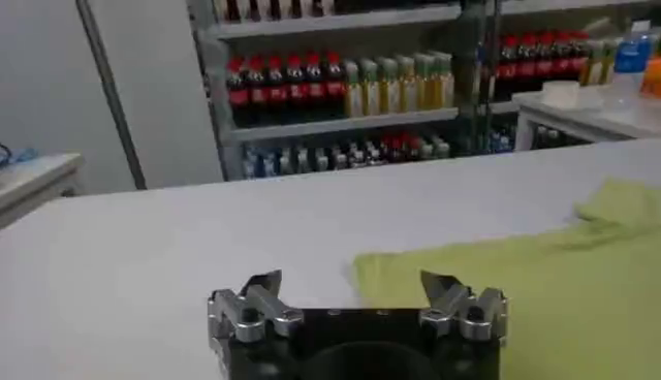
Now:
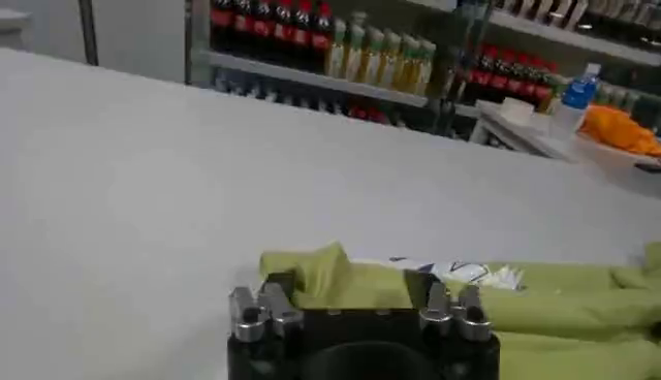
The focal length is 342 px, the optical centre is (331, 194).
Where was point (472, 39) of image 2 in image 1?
[488, 36]
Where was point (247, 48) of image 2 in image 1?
[269, 115]
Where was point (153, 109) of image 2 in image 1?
[208, 220]
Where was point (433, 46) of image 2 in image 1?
[448, 56]
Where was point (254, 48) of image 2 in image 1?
[276, 113]
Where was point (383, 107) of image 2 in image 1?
[415, 130]
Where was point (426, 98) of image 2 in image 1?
[456, 108]
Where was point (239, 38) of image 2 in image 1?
[259, 110]
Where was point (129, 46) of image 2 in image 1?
[164, 145]
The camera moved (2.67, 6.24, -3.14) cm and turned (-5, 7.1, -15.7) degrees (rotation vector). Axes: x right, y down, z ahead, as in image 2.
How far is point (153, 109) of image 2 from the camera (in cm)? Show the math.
Same point in image 1: (208, 220)
Lens distortion: small
With the camera's turn undone = (208, 220) rotated by (5, -7.1, 15.7) degrees = (159, 149)
Disparity in y = 149 - 109 = 40 px
Pixels from centre = 149 - 194 = -45 px
Depth = (focal length * move down - pixels from centre * move ahead) / disparity = (342 * 6.24 - (-45) * (-3.14)) / 40 = (2134.08 - 141.3) / 40 = 1992.78 / 40 = 49.8 cm
